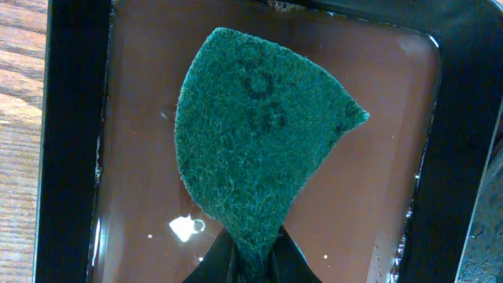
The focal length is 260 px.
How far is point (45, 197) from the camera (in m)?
0.100
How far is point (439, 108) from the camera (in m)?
0.137
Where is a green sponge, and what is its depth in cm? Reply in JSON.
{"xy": [268, 111], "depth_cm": 7.2}
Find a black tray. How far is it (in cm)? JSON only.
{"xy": [461, 23], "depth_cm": 11.7}
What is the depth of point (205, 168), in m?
0.073
